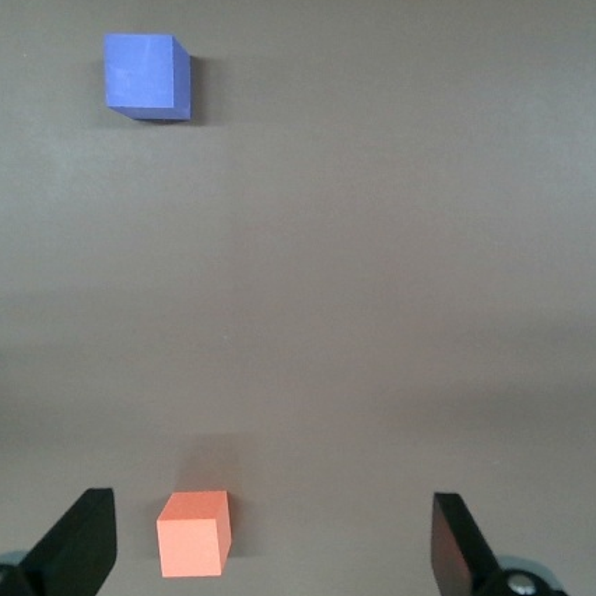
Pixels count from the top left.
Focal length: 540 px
Given the gripper's current pointing direction, how far ahead of the fingertips is the blue block near column 147, row 65? No need to be exact.
0.32 m forward.

lateral offset of the blue block near column 147, row 65 from the gripper fingers? No need to be exact.
That's 0.13 m left.

